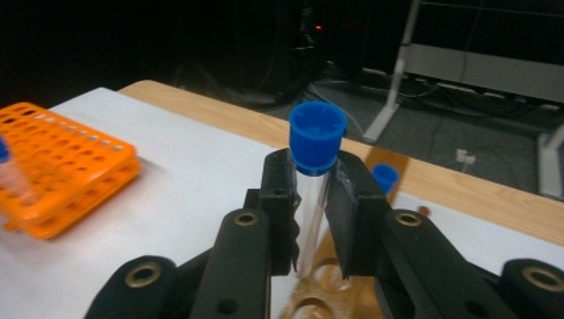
Does the rack at 319,294 or point 228,157 sit farther from the camera?

point 228,157

What's the depth of point 254,103 in this frame?

The camera is 65.7 in from point 254,103.

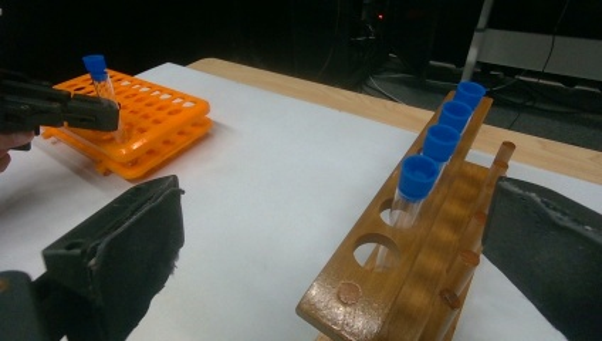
Does point 16,301 or the wooden rack at 398,277 sit farther from the camera?

the wooden rack at 398,277

What's the depth of point 139,287 in this frame?

The camera is 2.6 in from point 139,287.

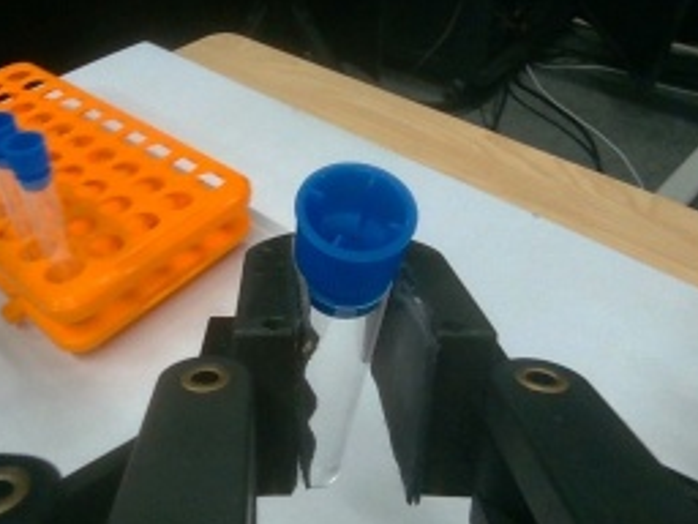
Does point 404,511 or the tube at 344,339 sit farther from the camera?

point 404,511

What's the depth of point 233,154 in this frame?

The camera is 16.2 in from point 233,154.

